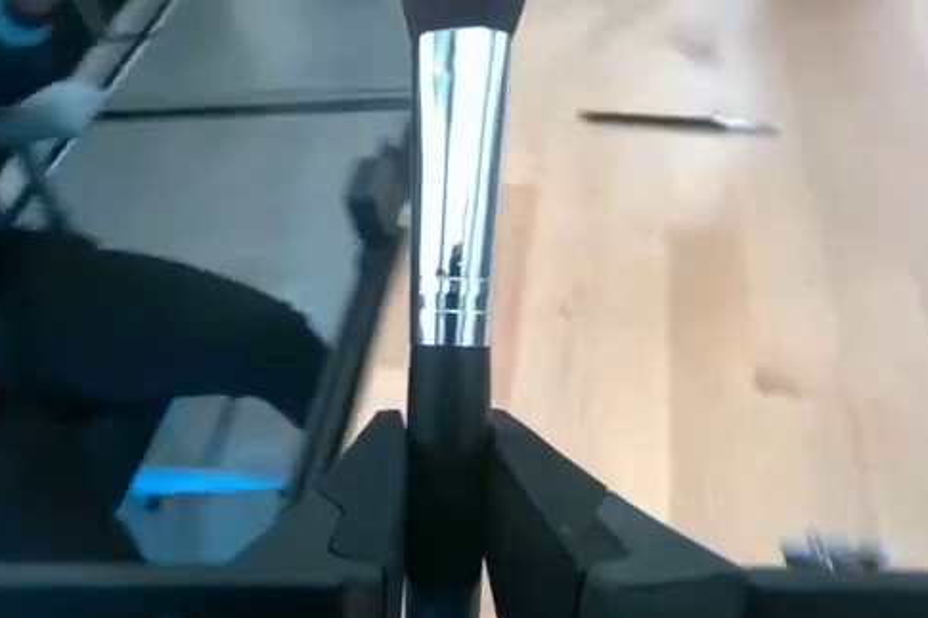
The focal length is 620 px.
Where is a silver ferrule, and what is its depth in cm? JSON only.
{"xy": [462, 54], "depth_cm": 8.5}
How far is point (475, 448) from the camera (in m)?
0.09
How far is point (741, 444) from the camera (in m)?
0.34
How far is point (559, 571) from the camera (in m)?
0.07
